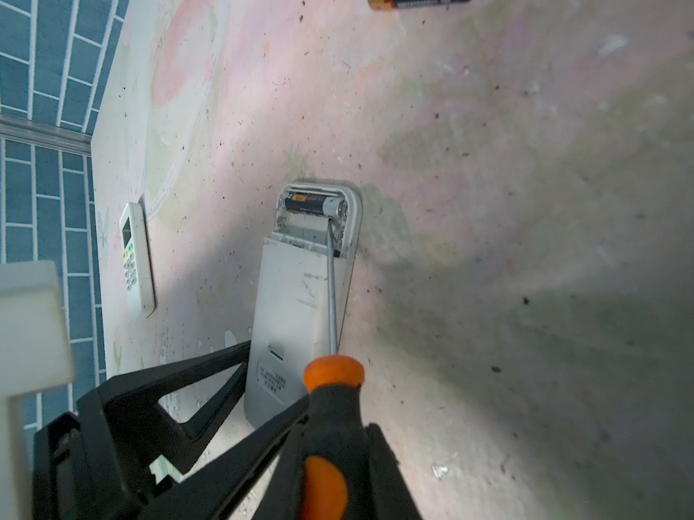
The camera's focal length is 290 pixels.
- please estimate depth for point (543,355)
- 9.2 cm
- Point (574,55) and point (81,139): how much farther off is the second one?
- 53.3 cm
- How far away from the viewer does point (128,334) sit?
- 41.0 cm
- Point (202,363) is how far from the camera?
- 14.5 cm
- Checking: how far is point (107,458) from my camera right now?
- 9.7 cm
